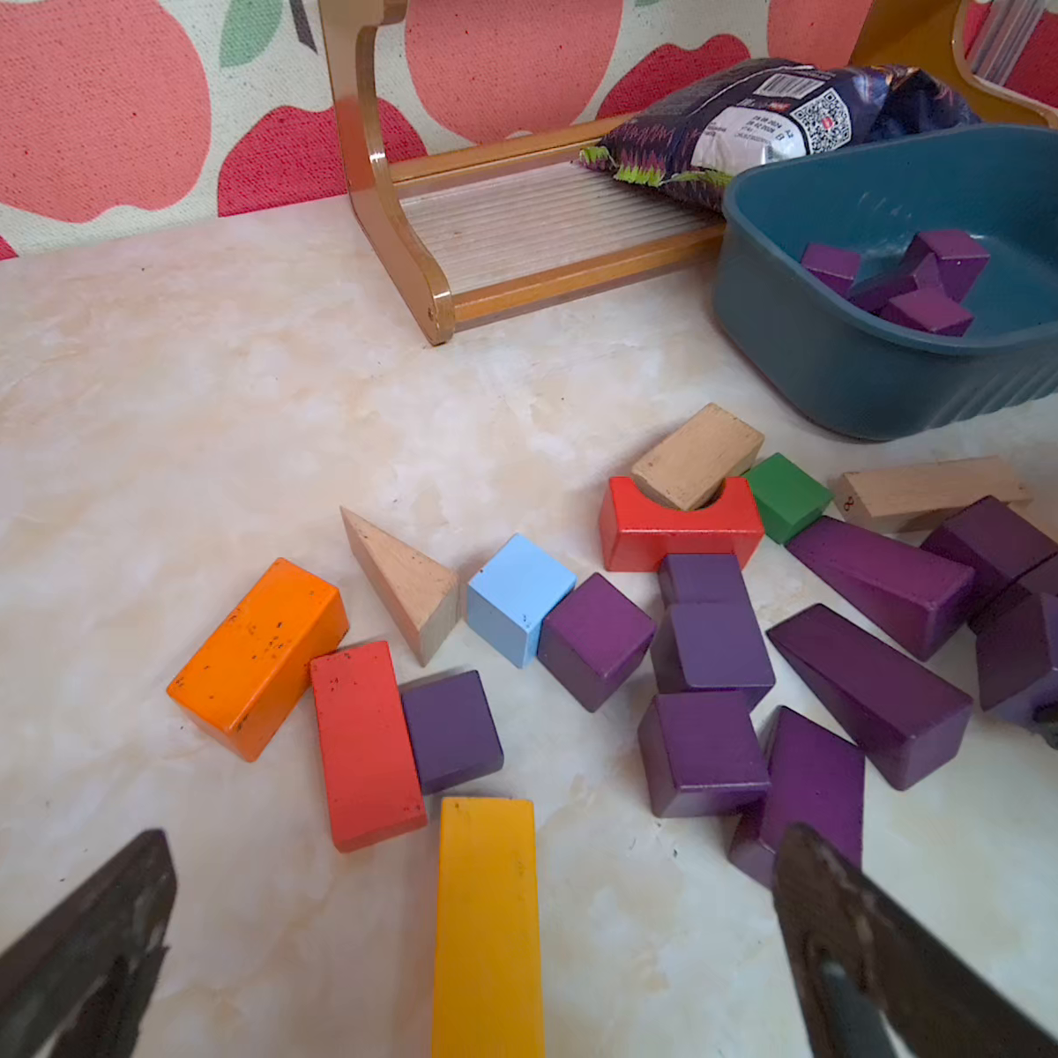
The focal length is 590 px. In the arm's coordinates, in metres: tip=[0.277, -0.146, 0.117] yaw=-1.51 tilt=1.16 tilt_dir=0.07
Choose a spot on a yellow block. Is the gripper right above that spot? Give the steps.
Yellow block: at (490, 1023)
Where the gripper would land: (471, 931)
Gap right in the picture ≈ 0.005 m
Gap up in the picture ≈ -0.018 m
Picture right, in the arm's axes = (cos(yaw), sin(yaw)) = (cos(-1.51), sin(-1.51)) = (0.061, -0.998)
Picture up, in the arm's axes = (-sin(yaw), cos(yaw)) = (0.998, 0.061)
Move = gap right · picture right + gap up · picture up = 0.005 · (0.061, -0.998) + (-0.018) · (0.998, 0.061) = (-0.018, -0.006) m
Goal = tip + move = (0.277, -0.146) + (-0.018, -0.006) = (0.259, -0.152) m
Length of the move = √((-0.018)² + (-0.006)²) = 0.019 m
Lined up (within 0.02 m)? 0.019 < 0.02, so yes
